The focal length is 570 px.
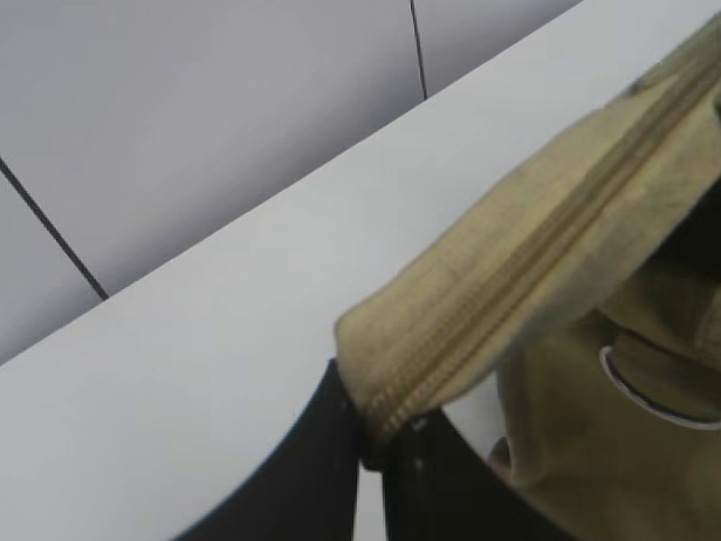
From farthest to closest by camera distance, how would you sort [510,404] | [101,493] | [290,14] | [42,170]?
[290,14]
[42,170]
[101,493]
[510,404]

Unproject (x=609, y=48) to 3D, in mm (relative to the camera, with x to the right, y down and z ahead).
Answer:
(236, -211, 545)

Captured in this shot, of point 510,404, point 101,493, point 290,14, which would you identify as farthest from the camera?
point 290,14

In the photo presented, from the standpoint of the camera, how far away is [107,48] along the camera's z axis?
38.5cm

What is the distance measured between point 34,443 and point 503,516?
0.385 meters

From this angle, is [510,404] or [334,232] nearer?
[510,404]

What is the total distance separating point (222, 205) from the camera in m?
0.510

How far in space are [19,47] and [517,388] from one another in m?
0.350

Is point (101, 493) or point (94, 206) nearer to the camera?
point (101, 493)

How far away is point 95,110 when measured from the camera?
400mm

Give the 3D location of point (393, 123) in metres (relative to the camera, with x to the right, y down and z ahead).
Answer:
(0.031, -0.137, 0.533)

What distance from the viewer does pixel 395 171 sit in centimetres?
48.5

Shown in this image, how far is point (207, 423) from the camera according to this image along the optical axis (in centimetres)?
35.5

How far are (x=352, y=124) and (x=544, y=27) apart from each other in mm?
229

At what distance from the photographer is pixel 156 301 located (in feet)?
1.433

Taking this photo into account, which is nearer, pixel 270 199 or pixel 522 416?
pixel 522 416

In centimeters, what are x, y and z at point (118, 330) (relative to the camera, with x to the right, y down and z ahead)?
(-17.6, 4.4, 42.4)

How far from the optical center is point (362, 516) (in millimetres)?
302

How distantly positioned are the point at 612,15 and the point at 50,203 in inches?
21.65

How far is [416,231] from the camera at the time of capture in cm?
43.2

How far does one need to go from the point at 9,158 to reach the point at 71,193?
48mm

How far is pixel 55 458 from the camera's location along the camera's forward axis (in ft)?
1.186

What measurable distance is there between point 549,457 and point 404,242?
0.203 m
